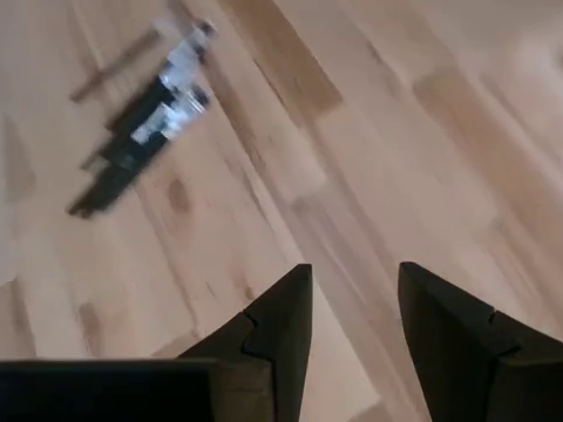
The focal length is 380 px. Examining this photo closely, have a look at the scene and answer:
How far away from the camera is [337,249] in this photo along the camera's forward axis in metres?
0.261

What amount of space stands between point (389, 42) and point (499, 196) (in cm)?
14.9

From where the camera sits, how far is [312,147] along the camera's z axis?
0.953ft

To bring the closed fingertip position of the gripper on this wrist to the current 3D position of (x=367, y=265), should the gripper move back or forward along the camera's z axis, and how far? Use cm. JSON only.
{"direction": "forward", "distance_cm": 14.4}

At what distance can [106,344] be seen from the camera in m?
0.301

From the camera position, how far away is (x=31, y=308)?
13.17 inches

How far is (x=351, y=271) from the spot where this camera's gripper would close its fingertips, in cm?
15.0

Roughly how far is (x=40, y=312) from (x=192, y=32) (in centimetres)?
27.7

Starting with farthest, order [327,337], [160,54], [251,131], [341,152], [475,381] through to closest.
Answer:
[160,54]
[251,131]
[341,152]
[327,337]
[475,381]

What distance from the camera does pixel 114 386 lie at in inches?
1.43

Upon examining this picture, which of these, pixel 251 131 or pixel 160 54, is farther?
pixel 160 54

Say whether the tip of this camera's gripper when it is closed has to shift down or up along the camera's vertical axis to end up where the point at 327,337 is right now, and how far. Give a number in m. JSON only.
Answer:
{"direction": "down", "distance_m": 0.064}

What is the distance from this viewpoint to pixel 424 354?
82mm

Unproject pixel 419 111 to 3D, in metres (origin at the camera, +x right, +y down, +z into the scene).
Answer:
(0.102, -0.073, 0.270)

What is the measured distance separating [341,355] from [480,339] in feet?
0.640

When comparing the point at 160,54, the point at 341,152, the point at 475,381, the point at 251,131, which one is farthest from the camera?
the point at 160,54

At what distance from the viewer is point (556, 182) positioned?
225 millimetres

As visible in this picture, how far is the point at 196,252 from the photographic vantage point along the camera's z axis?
0.976 feet

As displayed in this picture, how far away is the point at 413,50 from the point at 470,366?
0.280m

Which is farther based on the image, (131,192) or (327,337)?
(131,192)

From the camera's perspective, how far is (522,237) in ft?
0.731

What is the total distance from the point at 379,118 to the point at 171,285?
0.200 meters

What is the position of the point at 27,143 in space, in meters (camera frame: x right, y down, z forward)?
(-0.243, -0.065, 0.395)

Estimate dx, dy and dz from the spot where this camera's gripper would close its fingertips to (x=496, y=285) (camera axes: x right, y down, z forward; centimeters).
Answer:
(11.0, 2.7, 11.4)

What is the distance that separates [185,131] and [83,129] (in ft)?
0.362

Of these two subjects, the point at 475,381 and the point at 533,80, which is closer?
the point at 475,381

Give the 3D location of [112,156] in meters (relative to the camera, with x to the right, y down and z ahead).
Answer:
(-0.147, -0.048, 0.351)
